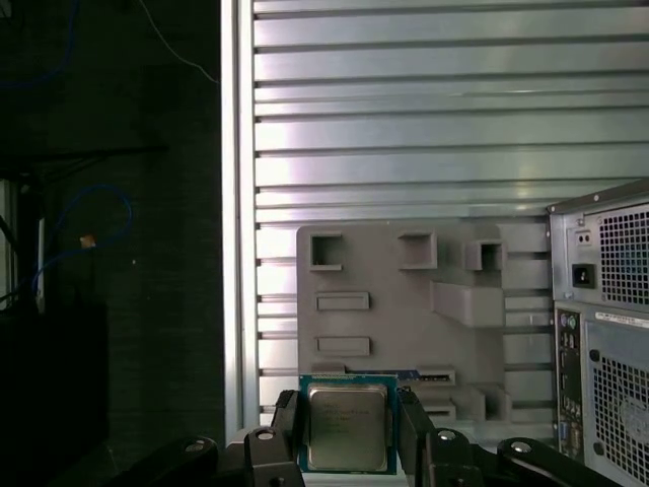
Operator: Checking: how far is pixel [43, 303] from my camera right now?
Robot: 106.8 centimeters
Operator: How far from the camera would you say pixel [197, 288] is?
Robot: 129.1 centimeters
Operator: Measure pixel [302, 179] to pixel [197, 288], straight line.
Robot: 95.4 centimeters
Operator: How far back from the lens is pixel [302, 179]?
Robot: 44.4 centimeters
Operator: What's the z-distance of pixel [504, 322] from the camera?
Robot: 28.8 centimeters
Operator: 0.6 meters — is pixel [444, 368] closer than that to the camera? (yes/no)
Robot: yes
